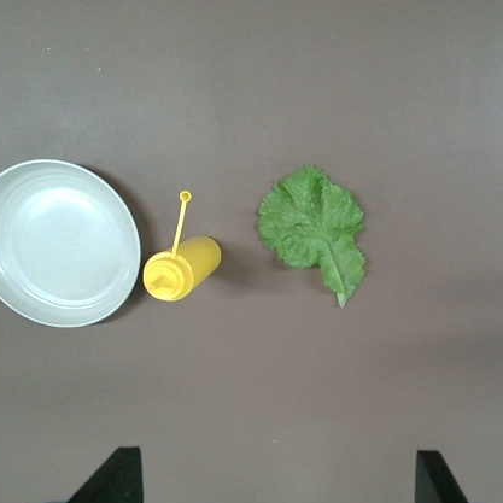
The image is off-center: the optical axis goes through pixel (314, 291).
Compute the offset of the yellow plastic squeeze bottle from the fingertips (where they meet when closed) in the camera frame, x right, y forward, z up, in centimeters.
Answer: [-11.8, 26.2, 7.8]
Find the displacement vector from the gripper fingertips to the lettuce leaf, in centimeters, with components along the camera axes, x right, y forward, z up.
Answer: [0.5, 38.7, 14.7]
